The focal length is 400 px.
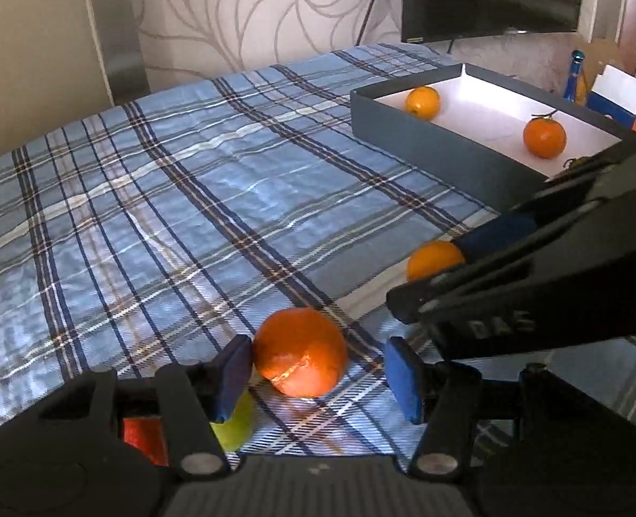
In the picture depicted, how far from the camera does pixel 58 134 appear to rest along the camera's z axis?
1.039 feet

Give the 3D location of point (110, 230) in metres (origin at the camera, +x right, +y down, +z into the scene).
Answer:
(-0.147, -0.019, 0.255)

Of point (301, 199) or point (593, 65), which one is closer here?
point (301, 199)

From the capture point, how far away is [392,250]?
0.753 feet

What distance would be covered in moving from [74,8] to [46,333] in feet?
1.266

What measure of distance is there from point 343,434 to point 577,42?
1.775m

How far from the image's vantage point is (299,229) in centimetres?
24.5

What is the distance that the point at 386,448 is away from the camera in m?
0.141

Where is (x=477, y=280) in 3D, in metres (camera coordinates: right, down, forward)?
(0.047, 0.007, 0.111)

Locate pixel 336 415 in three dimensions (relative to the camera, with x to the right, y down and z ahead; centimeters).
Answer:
(0.8, 6.5, 15.6)

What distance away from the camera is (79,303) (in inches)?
8.15

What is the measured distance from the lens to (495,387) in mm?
91

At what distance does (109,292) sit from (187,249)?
2.19 inches

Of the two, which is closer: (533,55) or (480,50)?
(480,50)

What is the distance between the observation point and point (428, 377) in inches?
4.10

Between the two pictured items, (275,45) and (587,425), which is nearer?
(587,425)

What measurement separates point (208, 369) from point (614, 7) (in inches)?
87.55

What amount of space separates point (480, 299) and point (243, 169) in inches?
9.24

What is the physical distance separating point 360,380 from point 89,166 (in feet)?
0.981

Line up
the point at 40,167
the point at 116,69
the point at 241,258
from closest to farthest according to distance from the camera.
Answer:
1. the point at 241,258
2. the point at 40,167
3. the point at 116,69

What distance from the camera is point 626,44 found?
1438 mm

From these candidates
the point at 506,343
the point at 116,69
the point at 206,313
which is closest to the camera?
the point at 506,343

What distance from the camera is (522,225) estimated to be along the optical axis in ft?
0.544
